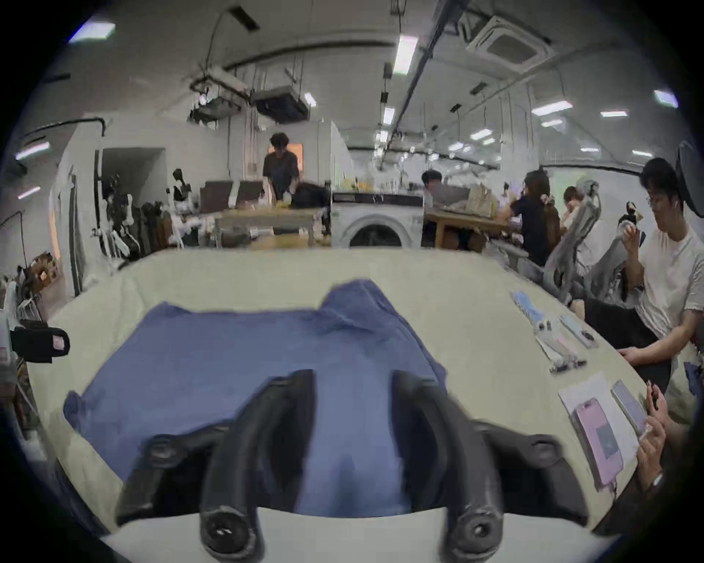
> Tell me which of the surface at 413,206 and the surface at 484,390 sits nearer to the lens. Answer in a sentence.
The nearer to the camera, of the surface at 413,206 and the surface at 484,390, is the surface at 484,390.
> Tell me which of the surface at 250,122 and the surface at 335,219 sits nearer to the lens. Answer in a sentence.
The nearer to the camera, of the surface at 250,122 and the surface at 335,219, is the surface at 335,219.
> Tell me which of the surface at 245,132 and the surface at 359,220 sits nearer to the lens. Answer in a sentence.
The nearer to the camera, of the surface at 245,132 and the surface at 359,220, is the surface at 359,220.
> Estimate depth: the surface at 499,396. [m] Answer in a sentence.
The z-distance from the camera to the surface at 499,396 is 0.25 m.
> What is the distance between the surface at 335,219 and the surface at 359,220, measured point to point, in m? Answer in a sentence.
Measured point to point, the surface at 335,219 and the surface at 359,220 are 0.15 m apart.
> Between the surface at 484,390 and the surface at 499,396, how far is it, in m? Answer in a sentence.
The vector from the surface at 499,396 to the surface at 484,390 has a length of 0.03 m.
